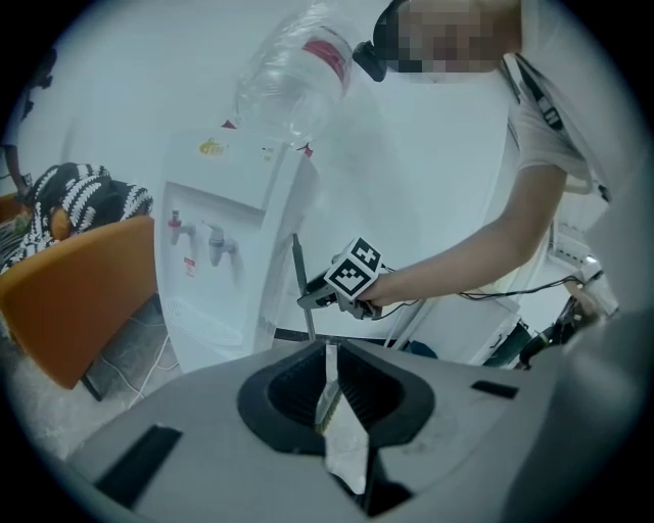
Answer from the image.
nearer of the dispenser seen at (225, 256) and pixel (367, 214) ... The dispenser seen at (225, 256)
pixel (386, 130) z-depth ... 20.1 in
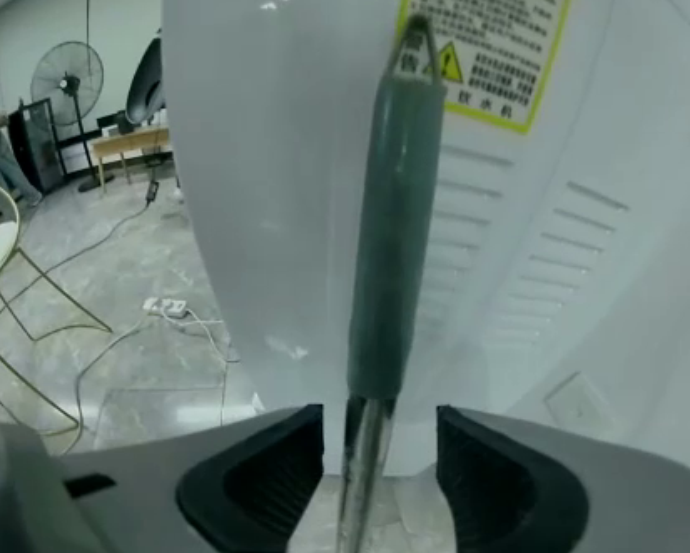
nearer of pixel (294, 396) and pixel (296, 82) ... Pixel (296, 82)
pixel (269, 261) z-depth ... 5.1 in
